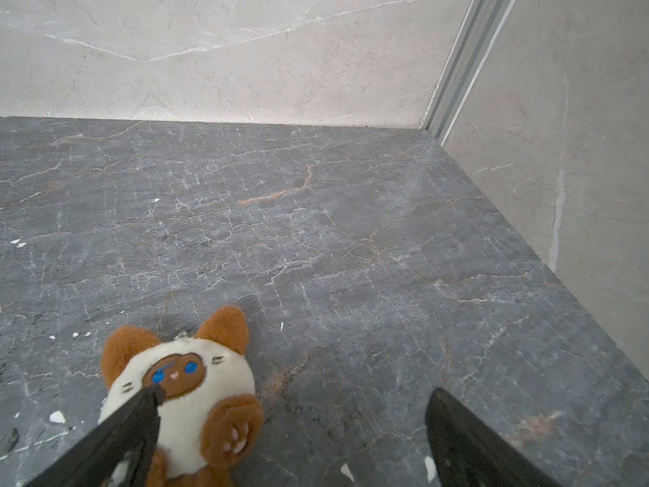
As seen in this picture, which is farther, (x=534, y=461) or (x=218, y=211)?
(x=218, y=211)

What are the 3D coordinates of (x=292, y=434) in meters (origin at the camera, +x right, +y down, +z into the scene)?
(-0.019, 0.102, 0.156)

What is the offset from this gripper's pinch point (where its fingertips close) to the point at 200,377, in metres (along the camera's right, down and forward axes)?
(-0.054, 0.011, 0.035)

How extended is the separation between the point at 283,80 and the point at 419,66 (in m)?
0.21

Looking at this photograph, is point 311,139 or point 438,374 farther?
point 311,139

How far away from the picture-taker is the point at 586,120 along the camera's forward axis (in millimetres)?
299

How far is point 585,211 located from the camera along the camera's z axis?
0.998ft

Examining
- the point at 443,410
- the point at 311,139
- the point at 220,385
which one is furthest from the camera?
the point at 311,139

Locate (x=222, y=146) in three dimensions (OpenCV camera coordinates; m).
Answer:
(-0.131, -0.115, 0.337)

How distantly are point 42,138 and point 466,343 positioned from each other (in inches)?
18.80

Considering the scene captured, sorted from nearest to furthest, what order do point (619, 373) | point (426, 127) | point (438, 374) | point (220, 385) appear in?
point (220, 385), point (438, 374), point (619, 373), point (426, 127)

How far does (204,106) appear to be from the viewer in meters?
0.38

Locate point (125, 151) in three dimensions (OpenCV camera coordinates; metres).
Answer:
(-0.233, -0.100, 0.299)

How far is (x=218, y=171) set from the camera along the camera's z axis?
303mm

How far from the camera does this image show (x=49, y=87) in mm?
324

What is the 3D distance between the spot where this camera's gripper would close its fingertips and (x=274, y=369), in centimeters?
9.0

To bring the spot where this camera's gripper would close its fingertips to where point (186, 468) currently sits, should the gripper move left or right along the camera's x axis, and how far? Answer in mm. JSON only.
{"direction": "left", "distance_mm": 53}

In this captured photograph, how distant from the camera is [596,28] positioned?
0.29 metres

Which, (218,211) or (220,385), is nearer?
(220,385)

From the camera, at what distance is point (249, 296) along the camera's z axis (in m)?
0.21

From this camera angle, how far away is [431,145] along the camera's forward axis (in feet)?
1.41

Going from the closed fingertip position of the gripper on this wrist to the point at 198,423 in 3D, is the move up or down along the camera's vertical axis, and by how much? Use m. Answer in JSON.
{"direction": "down", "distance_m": 0.025}

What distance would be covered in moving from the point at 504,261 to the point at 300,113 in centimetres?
32.7

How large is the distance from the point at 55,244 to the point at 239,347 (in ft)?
0.62

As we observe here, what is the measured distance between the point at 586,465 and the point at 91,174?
1.488ft

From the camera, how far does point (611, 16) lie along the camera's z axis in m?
0.28

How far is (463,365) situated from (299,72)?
0.38 metres
